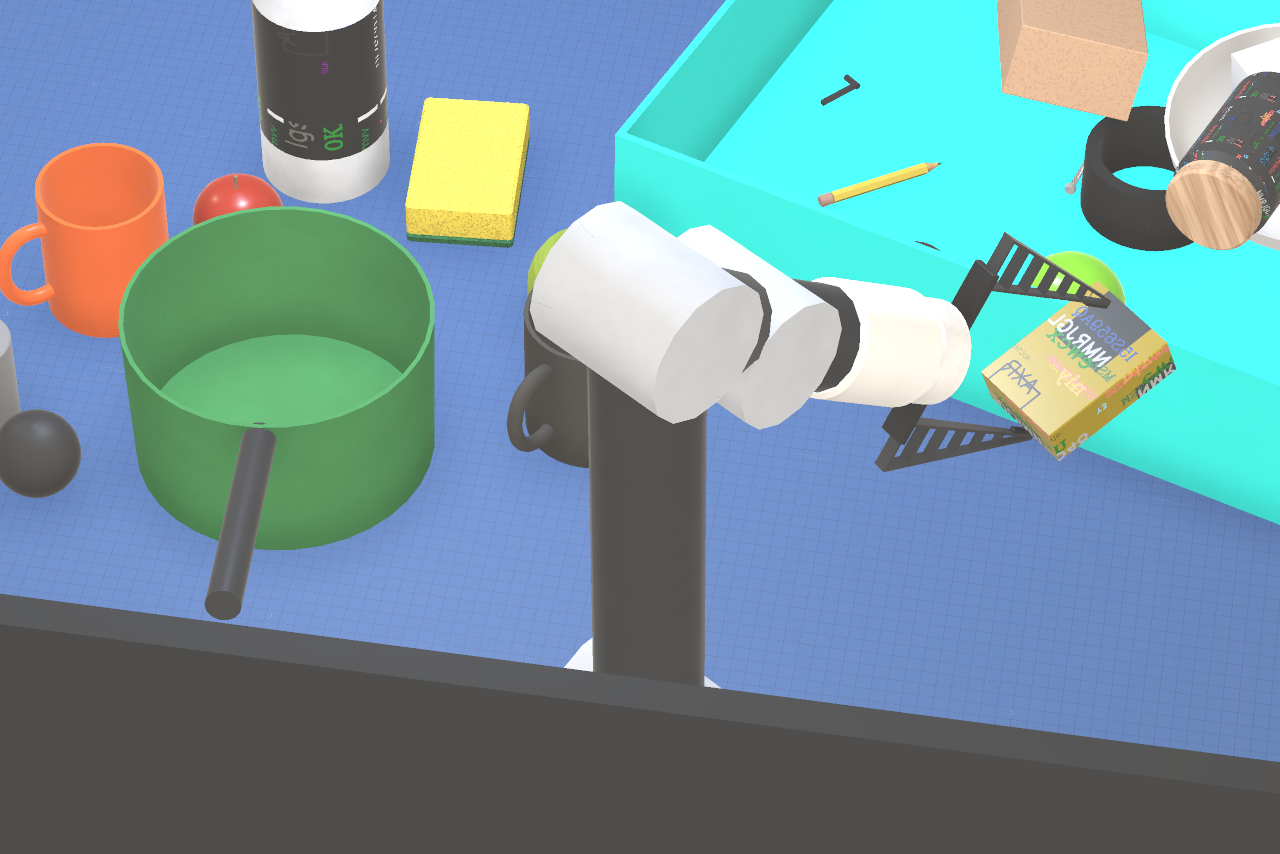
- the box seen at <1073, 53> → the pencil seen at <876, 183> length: 0.16 m.
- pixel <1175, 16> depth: 3.15 m.
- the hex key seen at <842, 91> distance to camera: 3.12 m.
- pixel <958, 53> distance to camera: 3.16 m.
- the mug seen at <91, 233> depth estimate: 2.89 m.
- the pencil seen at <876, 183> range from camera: 3.05 m.
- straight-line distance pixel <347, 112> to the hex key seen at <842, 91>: 0.36 m.
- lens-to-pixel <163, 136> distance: 3.10 m.
